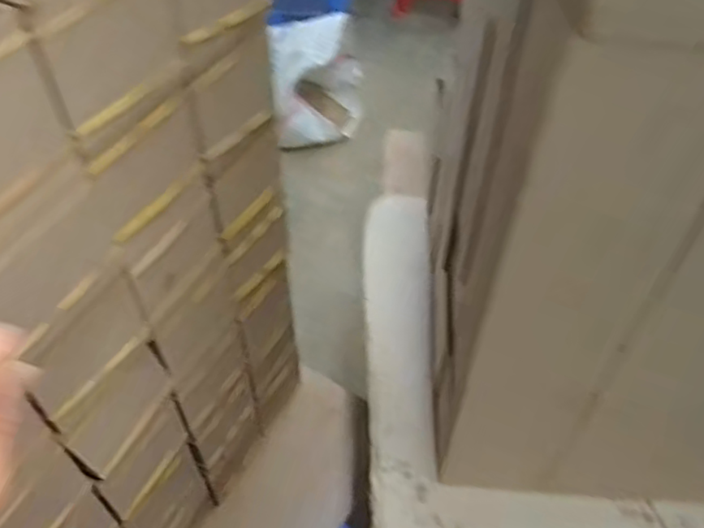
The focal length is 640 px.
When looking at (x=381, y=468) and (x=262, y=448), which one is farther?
(x=262, y=448)

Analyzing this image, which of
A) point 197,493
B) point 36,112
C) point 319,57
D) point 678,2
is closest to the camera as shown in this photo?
point 678,2

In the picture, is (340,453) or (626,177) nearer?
(626,177)

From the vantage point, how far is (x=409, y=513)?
0.682m

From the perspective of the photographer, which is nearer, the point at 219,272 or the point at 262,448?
the point at 219,272

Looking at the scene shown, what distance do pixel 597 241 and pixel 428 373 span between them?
0.382 m

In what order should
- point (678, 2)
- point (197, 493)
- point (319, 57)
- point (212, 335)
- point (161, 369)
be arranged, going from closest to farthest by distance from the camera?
point (678, 2) < point (161, 369) < point (212, 335) < point (197, 493) < point (319, 57)

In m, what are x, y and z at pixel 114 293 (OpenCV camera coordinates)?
(-0.194, 0.024, 0.530)

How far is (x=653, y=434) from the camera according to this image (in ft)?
3.074

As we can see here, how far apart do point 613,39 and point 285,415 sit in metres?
0.832

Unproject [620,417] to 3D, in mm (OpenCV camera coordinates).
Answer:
(419, 240, 994)

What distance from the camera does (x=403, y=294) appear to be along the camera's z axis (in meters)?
0.873

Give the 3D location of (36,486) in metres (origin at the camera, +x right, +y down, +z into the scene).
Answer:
(-0.261, 0.184, 0.540)

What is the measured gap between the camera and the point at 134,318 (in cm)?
56.7

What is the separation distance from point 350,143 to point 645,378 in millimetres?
1505

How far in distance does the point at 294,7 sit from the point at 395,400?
1.820m

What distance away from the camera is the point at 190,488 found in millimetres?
828

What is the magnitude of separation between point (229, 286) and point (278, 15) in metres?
1.801

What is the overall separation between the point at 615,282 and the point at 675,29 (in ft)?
0.711

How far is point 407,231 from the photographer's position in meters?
0.936

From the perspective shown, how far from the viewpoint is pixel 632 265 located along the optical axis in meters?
0.446

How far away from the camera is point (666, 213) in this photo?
16.10 inches

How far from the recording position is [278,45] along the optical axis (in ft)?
6.916
